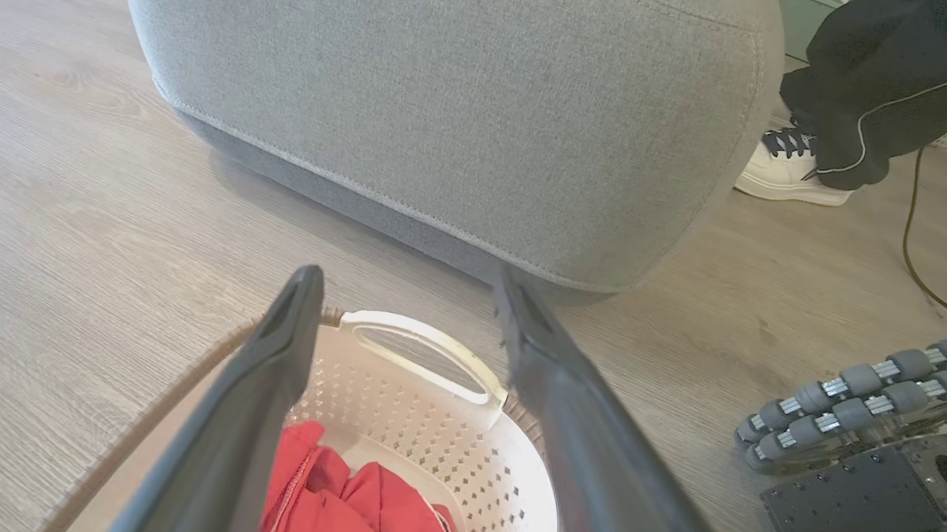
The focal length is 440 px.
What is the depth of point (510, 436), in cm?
26.3
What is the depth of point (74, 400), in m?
0.364
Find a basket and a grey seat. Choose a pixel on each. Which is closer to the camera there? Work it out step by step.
Basket: pixel (425, 336), depth ≈ 26.2 cm
Grey seat: pixel (458, 80), depth ≈ 30.6 cm
Depths: 26.2 < 30.6
Closer to the camera: basket
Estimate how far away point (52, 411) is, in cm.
35.5
